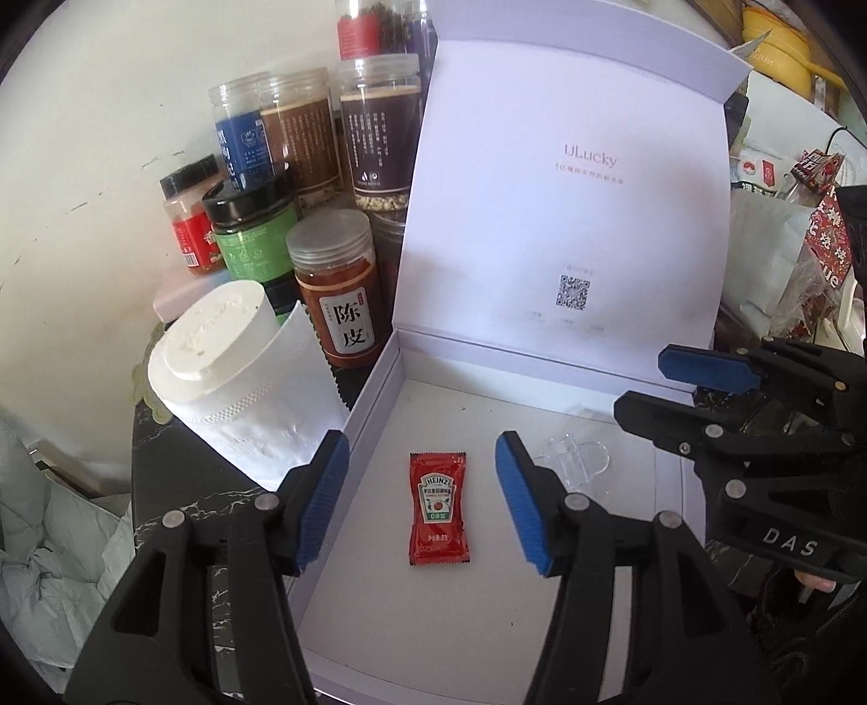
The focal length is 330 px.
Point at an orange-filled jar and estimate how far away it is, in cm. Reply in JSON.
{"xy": [341, 287], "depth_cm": 21.4}
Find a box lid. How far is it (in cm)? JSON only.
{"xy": [569, 190], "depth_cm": 17.2}
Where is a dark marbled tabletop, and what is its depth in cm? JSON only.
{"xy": [179, 488], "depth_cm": 20.0}
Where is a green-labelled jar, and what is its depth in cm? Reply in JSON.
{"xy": [254, 238], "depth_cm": 19.9}
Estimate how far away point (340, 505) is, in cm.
18.6
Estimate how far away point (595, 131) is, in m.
0.157
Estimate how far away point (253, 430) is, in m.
0.140
